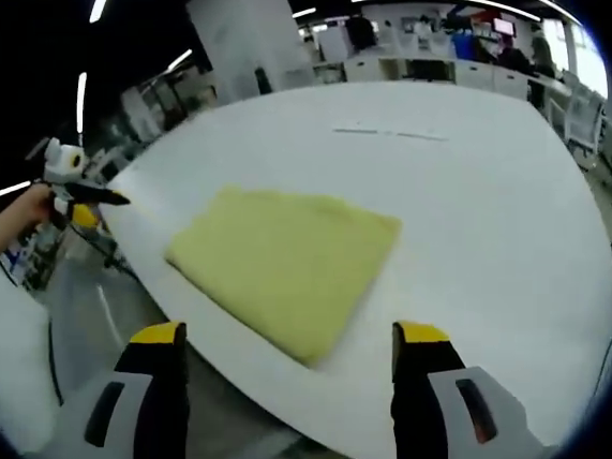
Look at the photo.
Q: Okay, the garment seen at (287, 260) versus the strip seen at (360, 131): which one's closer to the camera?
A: the garment
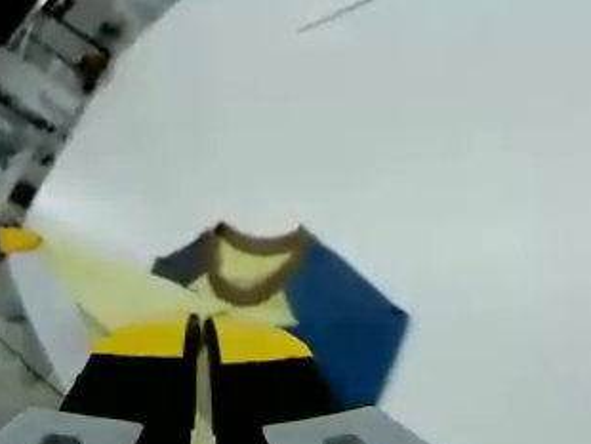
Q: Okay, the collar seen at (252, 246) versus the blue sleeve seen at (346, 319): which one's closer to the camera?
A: the blue sleeve
